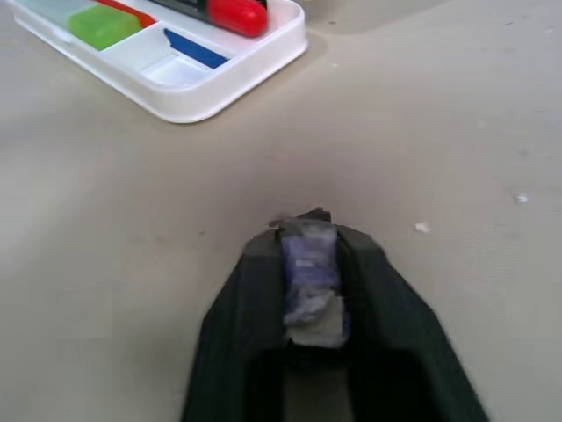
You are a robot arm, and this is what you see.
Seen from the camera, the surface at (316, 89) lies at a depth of 0.166 meters.
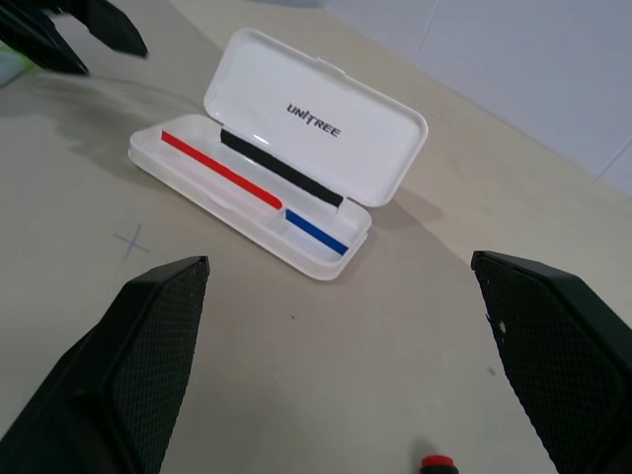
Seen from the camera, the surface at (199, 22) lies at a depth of 0.591 meters.
